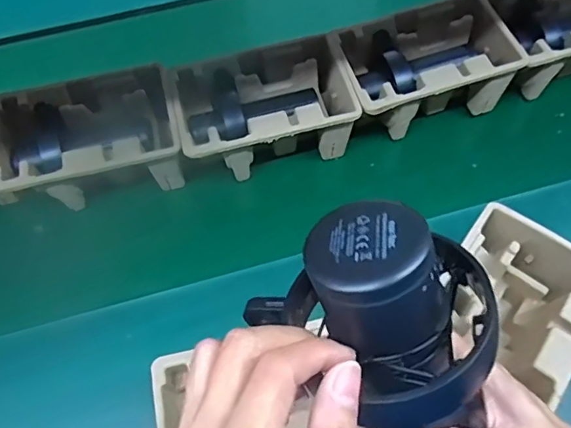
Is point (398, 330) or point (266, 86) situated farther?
point (266, 86)

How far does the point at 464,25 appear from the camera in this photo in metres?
0.70

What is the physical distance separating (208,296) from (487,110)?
1.575ft

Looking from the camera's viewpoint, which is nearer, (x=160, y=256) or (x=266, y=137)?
(x=266, y=137)

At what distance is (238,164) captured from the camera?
669 mm

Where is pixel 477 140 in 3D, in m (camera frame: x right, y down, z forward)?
(0.284, -0.109, 0.756)

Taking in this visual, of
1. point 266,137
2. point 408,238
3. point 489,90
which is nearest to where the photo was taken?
point 408,238

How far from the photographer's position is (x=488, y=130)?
0.76 metres

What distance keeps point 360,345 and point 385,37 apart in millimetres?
562

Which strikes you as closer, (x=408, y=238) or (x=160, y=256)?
(x=408, y=238)

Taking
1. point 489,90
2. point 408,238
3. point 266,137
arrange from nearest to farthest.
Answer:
1. point 408,238
2. point 266,137
3. point 489,90

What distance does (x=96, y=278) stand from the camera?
73.7 centimetres

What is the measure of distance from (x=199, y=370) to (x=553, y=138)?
71.4 centimetres

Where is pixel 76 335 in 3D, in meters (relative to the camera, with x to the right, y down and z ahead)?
(-0.264, 0.153, 0.641)

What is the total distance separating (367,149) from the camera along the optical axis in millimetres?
729

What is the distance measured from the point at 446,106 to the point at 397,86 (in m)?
0.12

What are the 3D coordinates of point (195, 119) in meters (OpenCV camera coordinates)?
(-0.118, -0.123, 0.662)

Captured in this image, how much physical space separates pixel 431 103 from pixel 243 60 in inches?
11.03

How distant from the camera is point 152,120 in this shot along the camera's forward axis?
0.68 metres

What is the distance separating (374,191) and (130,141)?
34.9 cm

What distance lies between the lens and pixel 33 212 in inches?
27.90

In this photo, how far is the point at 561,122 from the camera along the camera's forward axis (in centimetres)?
75.3

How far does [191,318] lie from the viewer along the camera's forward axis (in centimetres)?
67.2
